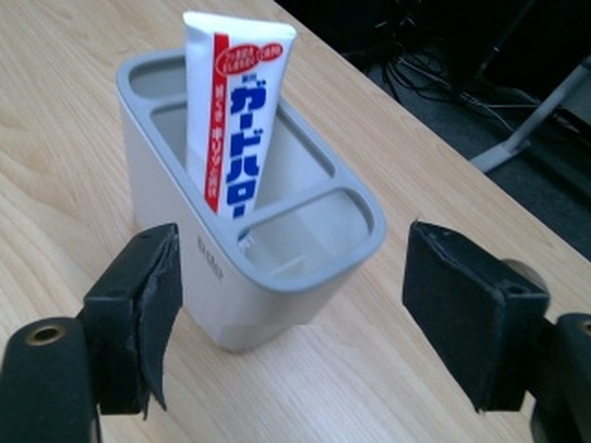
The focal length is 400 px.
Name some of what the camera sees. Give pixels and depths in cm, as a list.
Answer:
- holder (174,185): 17.0 cm
- small embossed word (209,261): 17.0 cm
- tube (233,115): 18.1 cm

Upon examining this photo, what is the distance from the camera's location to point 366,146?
39.4cm

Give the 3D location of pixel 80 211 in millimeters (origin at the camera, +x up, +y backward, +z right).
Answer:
(7, -269, -151)

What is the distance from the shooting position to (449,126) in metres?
1.678

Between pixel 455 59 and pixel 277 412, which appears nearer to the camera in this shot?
pixel 277 412

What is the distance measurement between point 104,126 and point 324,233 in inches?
8.52

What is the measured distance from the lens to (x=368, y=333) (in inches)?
10.97

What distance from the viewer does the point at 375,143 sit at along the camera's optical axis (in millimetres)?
400

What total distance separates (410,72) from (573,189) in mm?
804

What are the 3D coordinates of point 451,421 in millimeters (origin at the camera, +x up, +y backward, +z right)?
(-125, -259, 97)

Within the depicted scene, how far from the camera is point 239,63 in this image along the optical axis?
0.560ft

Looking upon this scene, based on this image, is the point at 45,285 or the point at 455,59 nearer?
the point at 45,285

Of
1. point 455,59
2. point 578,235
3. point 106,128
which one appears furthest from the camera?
point 455,59

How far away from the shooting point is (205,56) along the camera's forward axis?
0.165 meters

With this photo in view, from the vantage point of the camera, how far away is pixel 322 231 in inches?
8.64

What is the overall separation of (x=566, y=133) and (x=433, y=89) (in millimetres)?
624

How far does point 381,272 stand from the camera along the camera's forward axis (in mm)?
311
